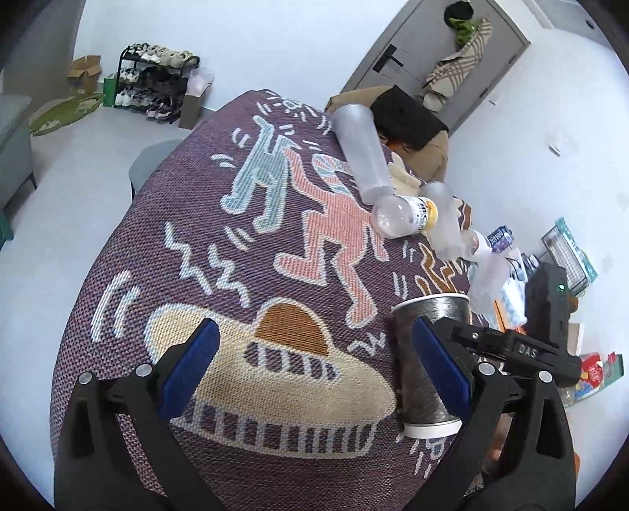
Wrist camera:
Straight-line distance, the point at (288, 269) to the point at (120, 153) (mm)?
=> Roughly 1525 mm
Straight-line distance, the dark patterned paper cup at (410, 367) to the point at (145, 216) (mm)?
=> Roughly 278 mm
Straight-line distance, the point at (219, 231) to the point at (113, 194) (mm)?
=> Roughly 1187 mm
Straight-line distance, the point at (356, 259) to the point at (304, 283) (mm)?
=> Roughly 88 mm
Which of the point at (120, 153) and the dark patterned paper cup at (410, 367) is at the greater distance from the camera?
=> The point at (120, 153)
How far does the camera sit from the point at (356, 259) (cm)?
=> Roughly 29.7 cm
